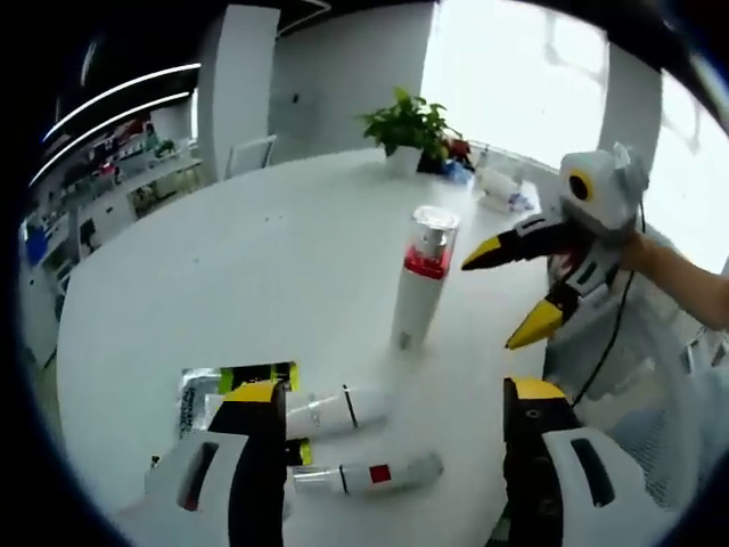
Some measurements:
The camera sees the spot at column 269, row 192 at a depth of 668 mm.
The estimated depth of the spot at column 212, row 129 from the camera is 1541 mm.
The straight-line distance between the spot at column 465, row 336 and the spot at column 311, row 274 is 249 mm.
The range from the camera to the spot at column 465, row 336 is 302 mm.
